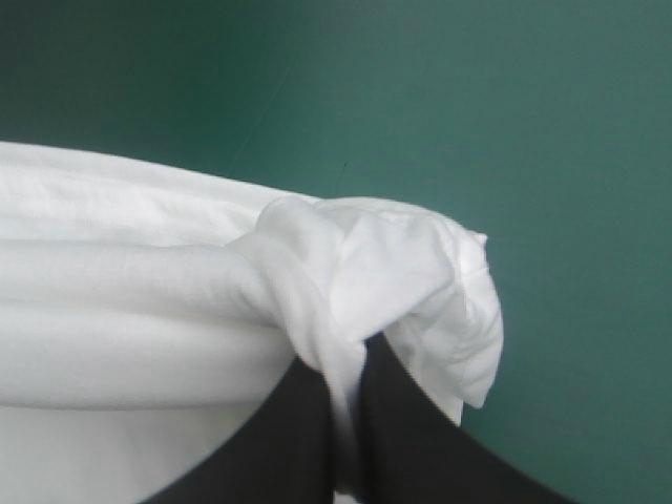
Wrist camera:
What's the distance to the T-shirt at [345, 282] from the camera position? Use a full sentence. Looking through the camera, the T-shirt at [345, 282] is about 11.5 cm away.
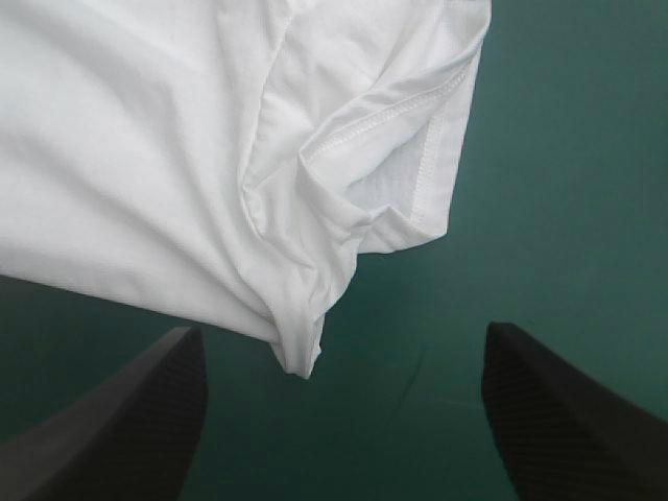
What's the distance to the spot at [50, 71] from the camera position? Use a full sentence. Looking through the camera, the spot at [50, 71] is about 26.3 cm away.
